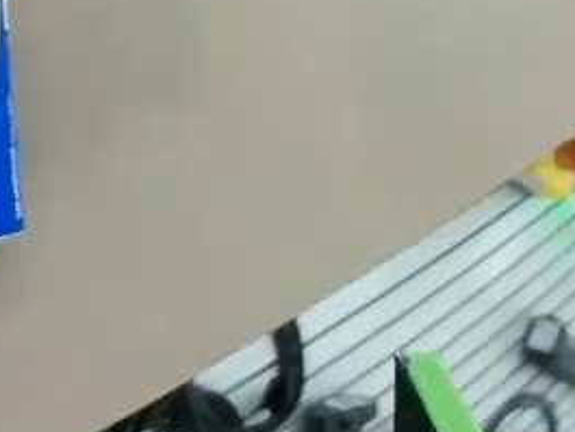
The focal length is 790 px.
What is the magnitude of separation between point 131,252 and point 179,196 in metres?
0.04

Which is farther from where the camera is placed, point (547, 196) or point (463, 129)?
point (547, 196)

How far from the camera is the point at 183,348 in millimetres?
431

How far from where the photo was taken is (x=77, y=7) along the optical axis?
0.35 meters

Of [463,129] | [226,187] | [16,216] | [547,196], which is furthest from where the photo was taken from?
[547,196]

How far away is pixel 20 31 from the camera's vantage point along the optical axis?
0.34m

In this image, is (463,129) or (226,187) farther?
(463,129)

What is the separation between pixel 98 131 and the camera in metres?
0.37

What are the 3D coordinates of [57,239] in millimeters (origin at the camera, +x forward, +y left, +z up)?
(367, 110, -12)

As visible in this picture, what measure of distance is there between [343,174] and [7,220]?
0.792 feet

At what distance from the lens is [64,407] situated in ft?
1.27

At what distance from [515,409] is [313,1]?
22.88 inches

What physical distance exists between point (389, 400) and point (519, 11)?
1.171 feet

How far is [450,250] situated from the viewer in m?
0.74

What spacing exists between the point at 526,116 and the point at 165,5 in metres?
0.35

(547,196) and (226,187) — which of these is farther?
(547,196)

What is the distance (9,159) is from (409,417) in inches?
8.60

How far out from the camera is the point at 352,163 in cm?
49.8

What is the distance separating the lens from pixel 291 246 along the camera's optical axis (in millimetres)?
473

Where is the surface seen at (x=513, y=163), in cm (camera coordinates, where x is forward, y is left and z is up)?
(62.0, -18.3, 3.9)

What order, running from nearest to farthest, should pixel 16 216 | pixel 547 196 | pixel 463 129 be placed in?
pixel 16 216 → pixel 463 129 → pixel 547 196

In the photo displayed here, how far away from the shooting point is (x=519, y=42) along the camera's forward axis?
605 mm

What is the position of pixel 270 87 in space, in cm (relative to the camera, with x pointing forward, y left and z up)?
(44.1, 0.9, 7.2)
